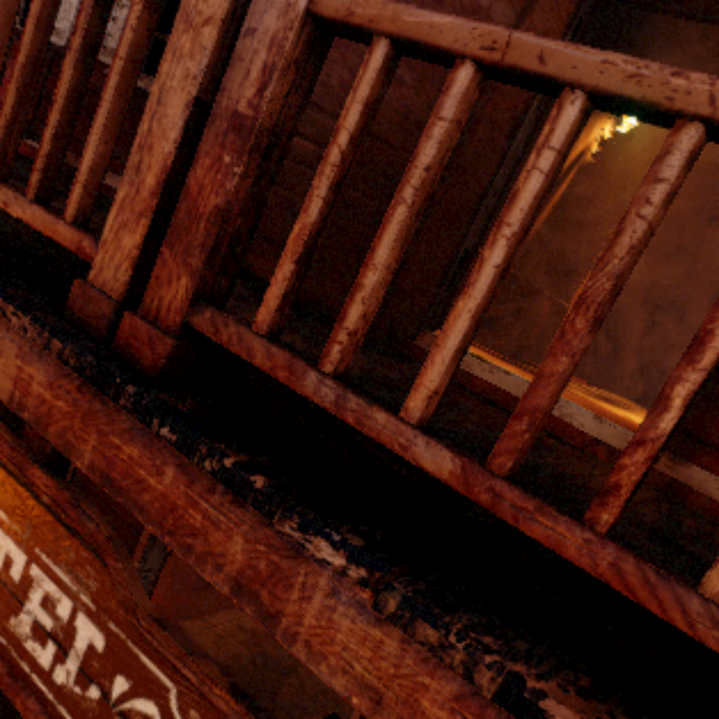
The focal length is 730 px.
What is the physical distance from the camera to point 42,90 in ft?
21.4

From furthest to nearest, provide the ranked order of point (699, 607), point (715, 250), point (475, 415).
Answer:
point (715, 250)
point (475, 415)
point (699, 607)

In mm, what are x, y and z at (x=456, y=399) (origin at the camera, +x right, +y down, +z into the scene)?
(494, 239, 3948)

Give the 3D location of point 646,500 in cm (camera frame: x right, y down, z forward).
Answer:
(135, 70, 360)

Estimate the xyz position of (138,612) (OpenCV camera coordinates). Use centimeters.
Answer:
(-50, 58, 156)

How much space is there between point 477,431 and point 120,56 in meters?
2.00

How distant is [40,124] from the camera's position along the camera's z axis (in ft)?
23.5

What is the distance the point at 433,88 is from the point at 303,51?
3028 mm

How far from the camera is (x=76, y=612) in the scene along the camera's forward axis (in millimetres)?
1676

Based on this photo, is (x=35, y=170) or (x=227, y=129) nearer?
(x=227, y=129)

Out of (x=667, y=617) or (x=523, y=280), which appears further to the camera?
(x=523, y=280)

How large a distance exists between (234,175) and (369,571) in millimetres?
952

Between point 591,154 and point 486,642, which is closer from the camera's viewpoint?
point 486,642

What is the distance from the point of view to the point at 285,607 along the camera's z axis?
137 cm

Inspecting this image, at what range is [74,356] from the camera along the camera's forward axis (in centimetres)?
171

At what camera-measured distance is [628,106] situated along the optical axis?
1365mm

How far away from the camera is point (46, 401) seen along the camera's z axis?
1782 millimetres

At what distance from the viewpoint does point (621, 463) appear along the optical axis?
1.27 metres

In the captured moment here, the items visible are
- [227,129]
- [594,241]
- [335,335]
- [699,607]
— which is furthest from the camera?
[594,241]

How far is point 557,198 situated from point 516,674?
8162 millimetres

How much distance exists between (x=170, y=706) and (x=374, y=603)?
612 millimetres

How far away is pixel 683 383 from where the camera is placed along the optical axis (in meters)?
1.25

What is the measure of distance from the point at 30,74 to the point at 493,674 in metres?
2.12
